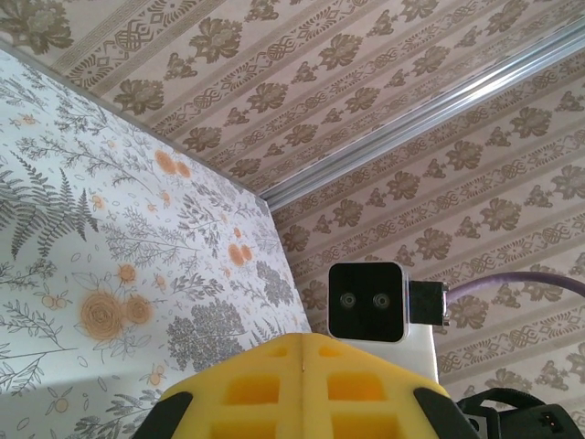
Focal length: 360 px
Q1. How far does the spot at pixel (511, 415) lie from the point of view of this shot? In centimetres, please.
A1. approximately 20.6 cm

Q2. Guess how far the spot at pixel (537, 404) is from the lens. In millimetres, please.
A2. approximately 213 mm

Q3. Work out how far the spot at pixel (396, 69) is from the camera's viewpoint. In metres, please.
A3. approximately 0.631 m

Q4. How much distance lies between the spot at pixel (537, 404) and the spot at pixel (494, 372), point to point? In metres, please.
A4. approximately 0.485 m

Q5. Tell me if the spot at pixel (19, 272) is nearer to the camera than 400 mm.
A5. yes

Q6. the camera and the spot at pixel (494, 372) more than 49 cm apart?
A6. yes

